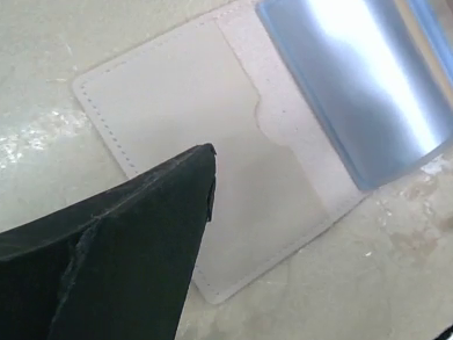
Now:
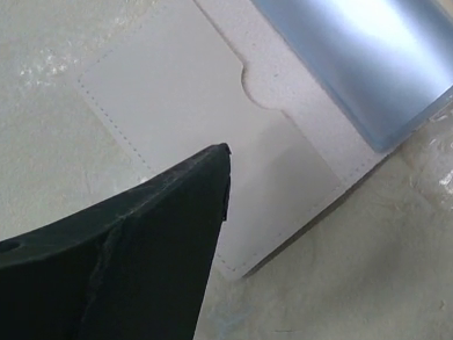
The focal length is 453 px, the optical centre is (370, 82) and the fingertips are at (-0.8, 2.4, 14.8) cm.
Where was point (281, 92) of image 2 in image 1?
[286, 128]
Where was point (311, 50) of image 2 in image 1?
[322, 95]
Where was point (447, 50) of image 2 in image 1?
[437, 114]
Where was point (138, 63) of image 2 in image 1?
[148, 80]
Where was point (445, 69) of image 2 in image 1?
[434, 129]
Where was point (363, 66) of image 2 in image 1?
[371, 117]
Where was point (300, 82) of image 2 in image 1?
[304, 121]
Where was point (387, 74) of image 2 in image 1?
[390, 127]
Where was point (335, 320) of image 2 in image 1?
out of view
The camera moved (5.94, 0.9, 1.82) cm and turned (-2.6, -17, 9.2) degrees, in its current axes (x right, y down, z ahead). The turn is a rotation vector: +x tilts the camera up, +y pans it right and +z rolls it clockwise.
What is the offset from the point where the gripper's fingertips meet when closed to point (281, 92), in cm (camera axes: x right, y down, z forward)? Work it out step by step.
Same point in image 1: (286, 128)
Lens distortion: small
Without the rotation = (286, 128) rotated by (2.6, 17, -9.2) degrees = (428, 109)
Disparity in x = 428 − 281 = 147 px
Pixels from centre = 428 − 370 = 58 px
Depth = (focal length × move right − pixels from centre × move ahead) / disparity = (453 × 5.94 − 58 × 1.82) / 147 = (2690.82 − 105.56) / 147 = 2585.26 / 147 = 17.6 cm
Right of the camera = (x − centre x) × depth / focal length = (281 − 370) × 17.6 / 453 = -3.5 cm
Down from the camera = (y − centre y) × depth / focal length = (92 − 82) × 17.6 / 453 = 0.4 cm
From the fingertips = (right, down, depth) − fingertips = (-3.5, 0.4, 17.6) − (-0.8, 2.4, 14.8) = (-2.7, -2.0, 2.8) cm
Would the fingertips close on that exact spot? no
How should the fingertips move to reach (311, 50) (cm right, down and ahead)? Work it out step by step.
Same point in image 1: (322, 95)
Lens distortion: small
Without the rotation = (322, 95) rotated by (2.6, 17, -9.2) degrees = (458, 71)
Disparity in x = 458 − 311 = 147 px
Pixels from centre = 458 − 370 = 88 px
Depth = (focal length × move right − pixels from centre × move ahead) / disparity = (453 × 5.94 − 88 × 1.82) / 147 = (2690.82 − 160.16) / 147 = 2530.66 / 147 = 17.2 cm
Right of the camera = (x − centre x) × depth / focal length = (311 − 370) × 17.2 / 453 = -2.2 cm
Down from the camera = (y − centre y) × depth / focal length = (50 − 82) × 17.2 / 453 = -1.2 cm
From the fingertips = (right, down, depth) − fingertips = (-2.2, -1.2, 17.2) − (-0.8, 2.4, 14.8) = (-1.4, -3.6, 2.4) cm
Would the fingertips close on that exact spot? no
